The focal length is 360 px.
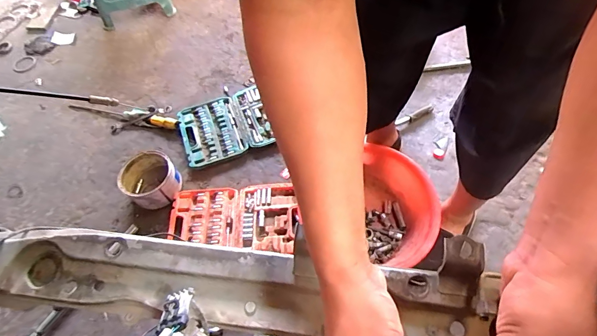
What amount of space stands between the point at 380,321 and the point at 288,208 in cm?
76.3

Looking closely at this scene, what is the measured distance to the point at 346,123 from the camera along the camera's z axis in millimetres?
323

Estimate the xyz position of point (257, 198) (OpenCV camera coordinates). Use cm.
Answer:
(-12.3, 9.1, 107.8)

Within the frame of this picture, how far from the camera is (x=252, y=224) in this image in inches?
40.64

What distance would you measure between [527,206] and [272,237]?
0.734 m

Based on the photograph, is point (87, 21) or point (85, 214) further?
point (87, 21)

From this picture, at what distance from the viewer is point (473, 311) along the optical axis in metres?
0.433

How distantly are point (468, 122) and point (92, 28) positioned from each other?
157.4cm

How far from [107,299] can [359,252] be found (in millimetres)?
360

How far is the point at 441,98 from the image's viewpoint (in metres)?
1.260

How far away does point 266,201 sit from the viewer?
1.068 m

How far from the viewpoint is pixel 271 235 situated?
1017 millimetres

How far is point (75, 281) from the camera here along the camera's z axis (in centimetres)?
49.7

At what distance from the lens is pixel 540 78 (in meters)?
0.531

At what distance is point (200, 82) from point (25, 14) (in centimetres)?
90.5

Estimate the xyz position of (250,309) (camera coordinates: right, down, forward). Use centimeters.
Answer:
(-6.2, 18.2, 46.6)

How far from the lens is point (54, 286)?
497 millimetres

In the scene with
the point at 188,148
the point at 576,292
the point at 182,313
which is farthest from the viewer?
the point at 188,148

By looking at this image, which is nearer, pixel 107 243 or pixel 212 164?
pixel 107 243

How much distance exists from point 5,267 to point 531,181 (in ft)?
4.023

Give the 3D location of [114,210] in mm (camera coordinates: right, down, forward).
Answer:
(-548, 128, 1093)

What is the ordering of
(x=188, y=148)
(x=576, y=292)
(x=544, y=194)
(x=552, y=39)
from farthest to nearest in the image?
(x=188, y=148)
(x=552, y=39)
(x=544, y=194)
(x=576, y=292)
